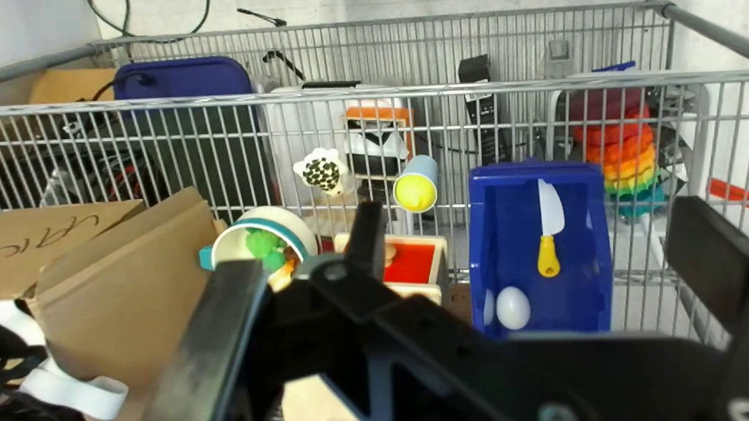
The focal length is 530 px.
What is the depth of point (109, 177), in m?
0.879
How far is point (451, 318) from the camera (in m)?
0.092
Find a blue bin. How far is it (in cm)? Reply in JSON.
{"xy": [577, 295], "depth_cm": 61.2}
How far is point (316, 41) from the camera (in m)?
1.298
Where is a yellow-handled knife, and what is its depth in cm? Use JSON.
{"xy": [551, 216], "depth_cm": 62.1}
